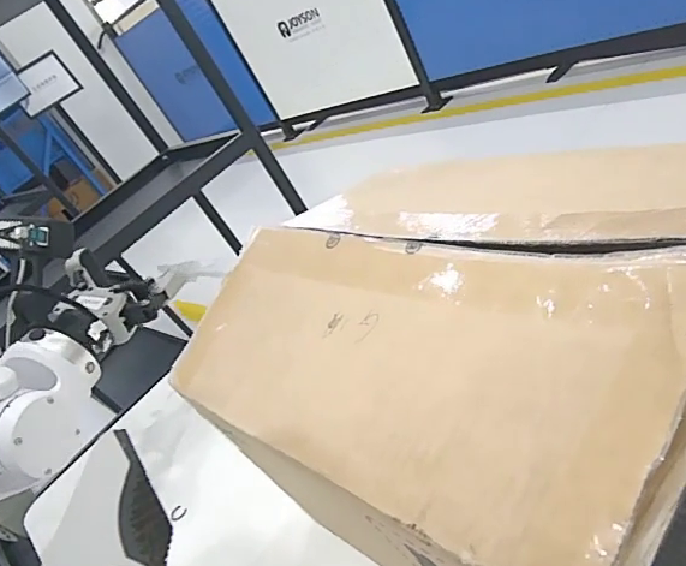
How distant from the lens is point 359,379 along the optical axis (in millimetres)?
253

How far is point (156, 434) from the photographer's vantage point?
2.231ft

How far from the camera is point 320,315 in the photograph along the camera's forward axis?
30.0cm

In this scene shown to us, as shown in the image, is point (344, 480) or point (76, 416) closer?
point (344, 480)

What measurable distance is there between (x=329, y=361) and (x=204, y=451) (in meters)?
0.379

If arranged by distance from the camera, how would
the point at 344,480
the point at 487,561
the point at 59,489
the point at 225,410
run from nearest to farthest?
the point at 487,561 → the point at 344,480 → the point at 225,410 → the point at 59,489

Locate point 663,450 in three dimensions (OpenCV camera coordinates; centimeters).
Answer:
(8.8, 4.8, 14.7)

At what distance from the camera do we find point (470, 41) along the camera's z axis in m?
2.887

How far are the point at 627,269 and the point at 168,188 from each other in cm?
84.1

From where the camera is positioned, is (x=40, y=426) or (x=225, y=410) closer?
(x=225, y=410)

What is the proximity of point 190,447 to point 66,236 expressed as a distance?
0.774 feet

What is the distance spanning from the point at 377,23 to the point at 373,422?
3.203 m

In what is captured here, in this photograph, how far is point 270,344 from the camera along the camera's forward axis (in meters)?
0.317

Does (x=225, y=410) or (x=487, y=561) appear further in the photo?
(x=225, y=410)

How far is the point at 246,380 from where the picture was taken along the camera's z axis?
0.313 meters

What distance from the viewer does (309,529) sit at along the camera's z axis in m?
0.437

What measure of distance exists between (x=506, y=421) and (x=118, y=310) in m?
0.527

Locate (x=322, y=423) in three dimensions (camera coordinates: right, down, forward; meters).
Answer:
(-0.011, 0.065, 0.253)

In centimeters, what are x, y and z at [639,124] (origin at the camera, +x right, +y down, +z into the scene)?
(101.0, -54.1, 196.7)

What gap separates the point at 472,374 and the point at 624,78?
2.523m

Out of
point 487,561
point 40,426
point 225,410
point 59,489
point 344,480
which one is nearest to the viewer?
point 487,561

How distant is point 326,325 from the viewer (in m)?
0.292

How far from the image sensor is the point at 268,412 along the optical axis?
0.284 m
